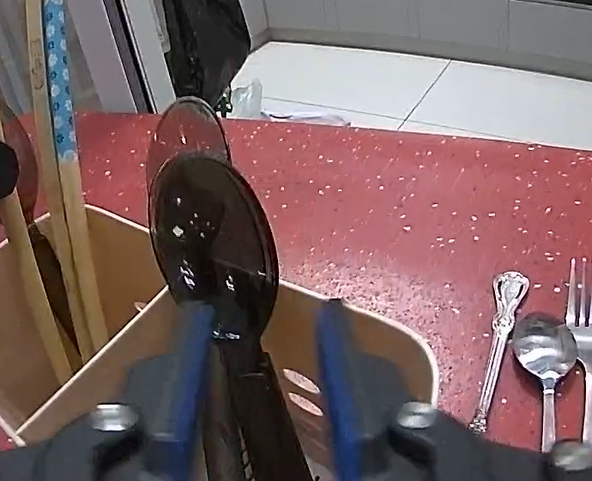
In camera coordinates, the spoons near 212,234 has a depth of 14.2 cm.
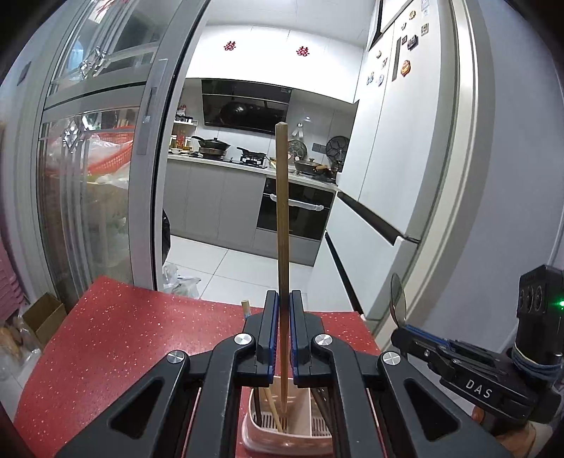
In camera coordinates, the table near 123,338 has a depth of 31.3 cm.
